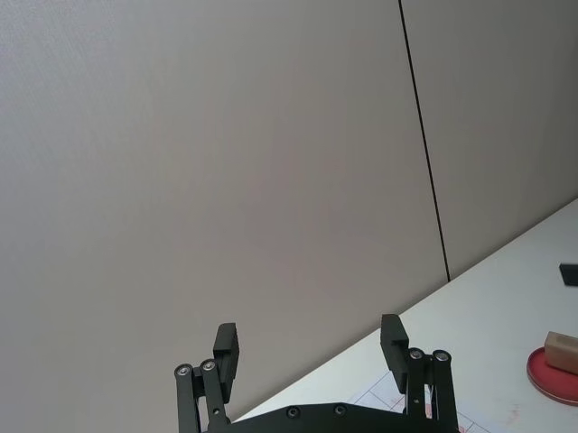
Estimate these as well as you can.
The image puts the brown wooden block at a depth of 13.1 in.
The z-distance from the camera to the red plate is 13.2 in.
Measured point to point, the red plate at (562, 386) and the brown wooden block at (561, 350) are 1.4 in apart.
